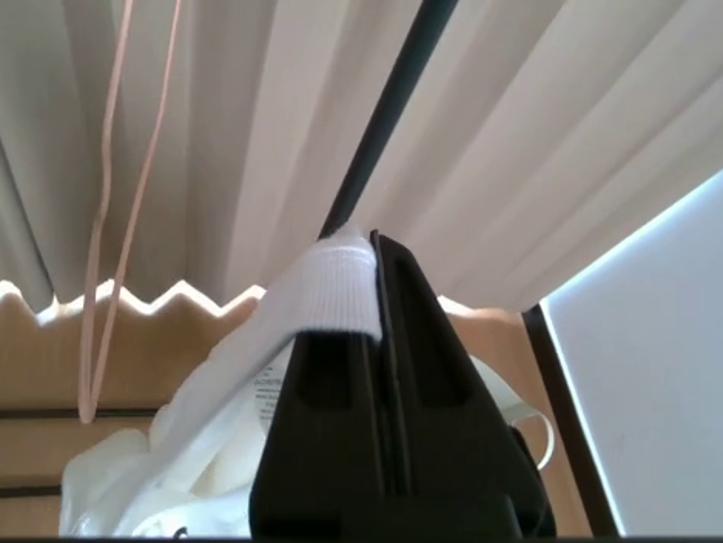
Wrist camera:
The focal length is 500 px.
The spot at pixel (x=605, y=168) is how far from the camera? Looking through the camera, the spot at pixel (x=605, y=168) is about 107.0 centimeters away.
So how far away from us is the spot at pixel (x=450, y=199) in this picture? The spot at pixel (x=450, y=199) is at a depth of 108.5 centimeters.
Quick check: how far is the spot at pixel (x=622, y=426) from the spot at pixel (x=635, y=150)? Straight-line distance, the spot at pixel (x=622, y=426) to the spot at pixel (x=635, y=150): 72.6 centimeters.
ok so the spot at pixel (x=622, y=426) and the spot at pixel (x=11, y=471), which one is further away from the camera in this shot Of the spot at pixel (x=622, y=426) and the spot at pixel (x=11, y=471), the camera is farther from the spot at pixel (x=622, y=426).
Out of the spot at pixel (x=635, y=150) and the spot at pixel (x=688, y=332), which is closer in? Weighing the spot at pixel (x=635, y=150) against the spot at pixel (x=688, y=332) for camera distance, the nearer is the spot at pixel (x=635, y=150).
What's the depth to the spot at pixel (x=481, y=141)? The range from the camera to the spot at pixel (x=481, y=141) is 94.0 centimeters.
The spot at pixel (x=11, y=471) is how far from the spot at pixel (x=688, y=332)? As the crow flies, the spot at pixel (x=688, y=332) to the spot at pixel (x=11, y=471) is 152.3 centimeters.
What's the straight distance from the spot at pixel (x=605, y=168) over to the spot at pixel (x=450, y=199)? The actual distance between the spot at pixel (x=605, y=168) and the spot at pixel (x=450, y=199) is close to 31.7 centimeters.
